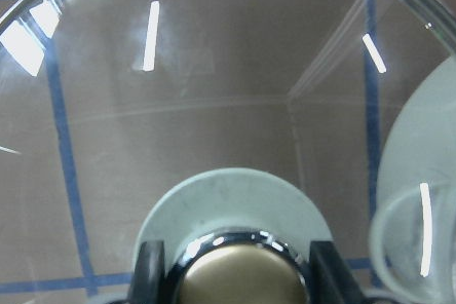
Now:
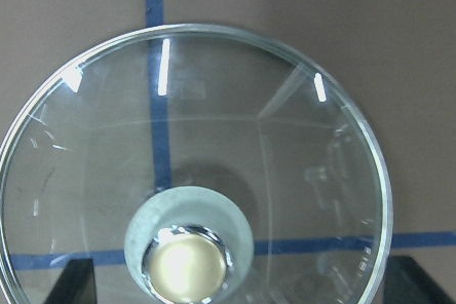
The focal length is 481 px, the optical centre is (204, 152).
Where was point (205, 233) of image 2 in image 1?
moved
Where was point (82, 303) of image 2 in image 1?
on the gripper
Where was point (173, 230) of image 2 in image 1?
moved
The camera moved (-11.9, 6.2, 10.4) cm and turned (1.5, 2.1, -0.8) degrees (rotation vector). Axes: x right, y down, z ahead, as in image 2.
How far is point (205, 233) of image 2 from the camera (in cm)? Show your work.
Match in image 1: it moved, so can't triangulate
Depth ≈ 24.0 cm
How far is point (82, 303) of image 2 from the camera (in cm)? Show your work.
Match in image 1: it moves with the camera, so can't triangulate
Depth ≈ 13.0 cm
